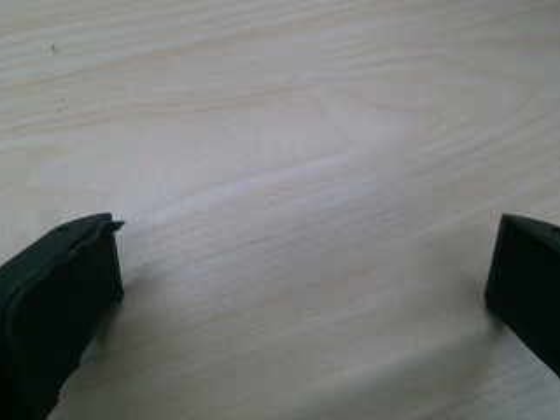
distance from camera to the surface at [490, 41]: 0.139 metres
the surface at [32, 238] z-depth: 0.103 metres
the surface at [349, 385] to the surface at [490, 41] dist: 0.129 metres
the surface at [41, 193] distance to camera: 0.109 metres
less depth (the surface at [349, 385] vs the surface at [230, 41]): The surface at [349, 385]
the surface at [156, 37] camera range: 0.137 metres
